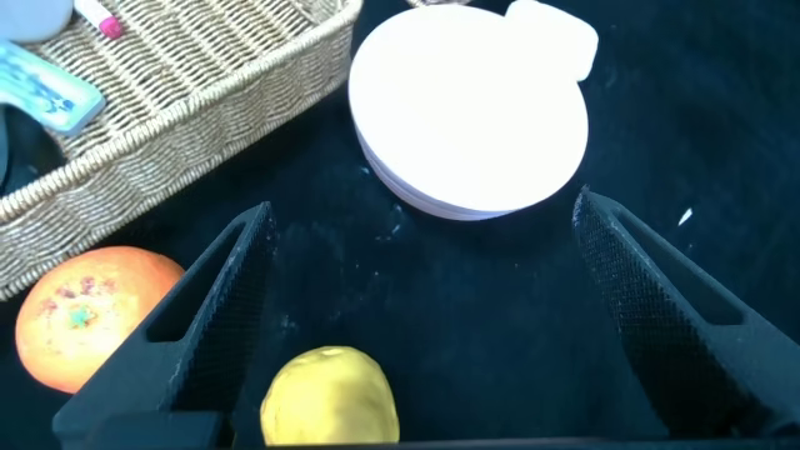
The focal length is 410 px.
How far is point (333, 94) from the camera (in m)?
0.31
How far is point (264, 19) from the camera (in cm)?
32.1
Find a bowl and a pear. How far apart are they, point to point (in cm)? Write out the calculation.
Bowl: at (469, 119), depth: about 27.0 cm
Pear: at (328, 399), depth: about 18.0 cm
Difference in the image plane: about 16.8 cm
Depth difference = 27.0 - 18.0 = 9.0 cm
Straight-line distance = sqrt(difference in the image plane^2 + depth difference^2) = sqrt(16.8^2 + 9.0^2) = 19.1 cm
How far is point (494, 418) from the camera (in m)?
0.24
